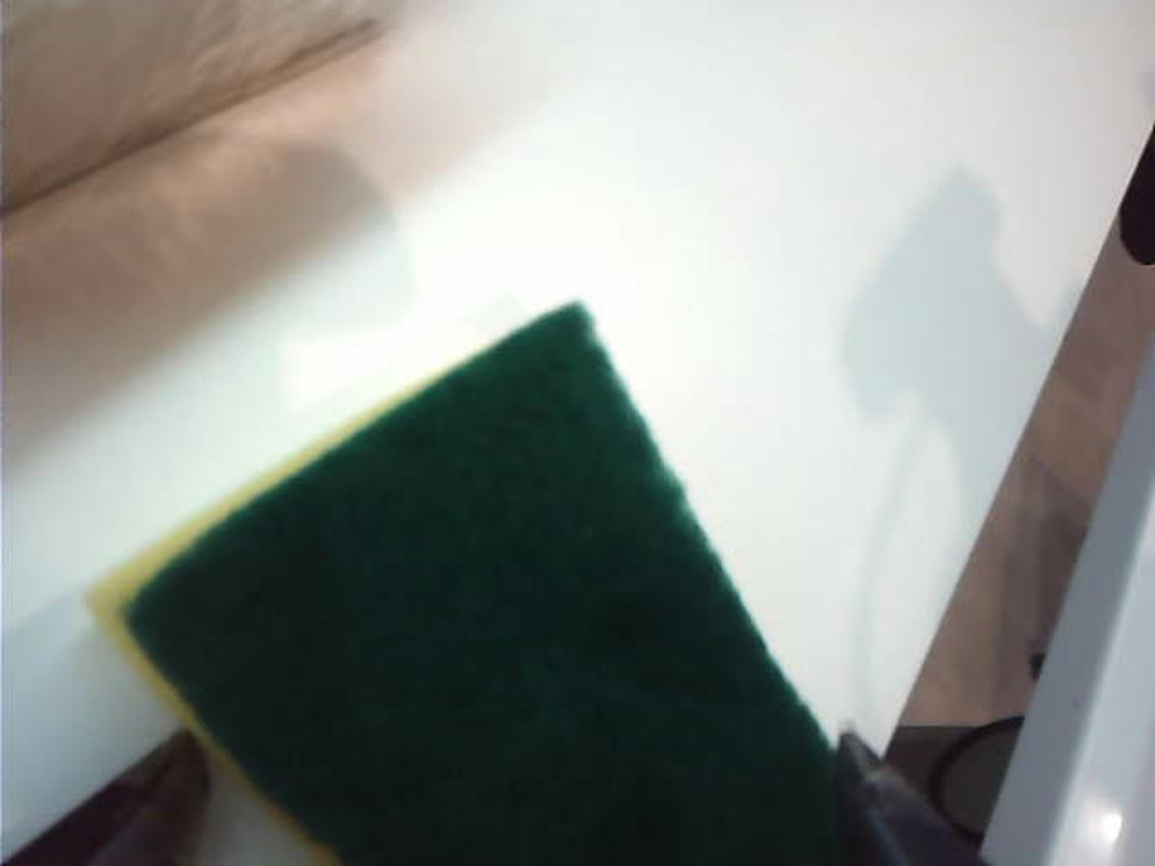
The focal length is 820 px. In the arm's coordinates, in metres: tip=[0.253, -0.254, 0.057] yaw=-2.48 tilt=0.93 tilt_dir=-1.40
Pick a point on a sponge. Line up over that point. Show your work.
Sponge: at (466, 641)
Going straight down, the gripper lands at: (431, 745)
Gap right in the picture ≈ 0.004 m
Gap up in the picture ≈ 0.015 m
Picture right, in the arm's axes = (cos(yaw), sin(yaw)) = (cos(-2.48), sin(-2.48)) = (-0.789, -0.614)
Picture up, in the arm's axes = (-sin(yaw), cos(yaw)) = (0.614, -0.789)
Move = gap right × picture right + gap up × picture up = 0.004 × (-0.789, -0.614) + 0.015 × (0.614, -0.789) = (0.006, -0.014) m
Goal = tip + move = (0.253, -0.254) + (0.006, -0.014) = (0.259, -0.268) m
Length of the move = √(0.006² + (-0.014)²) = 0.015 m
Lined up before moving (within 0.02 m)? 0.015 < 0.02, so yes
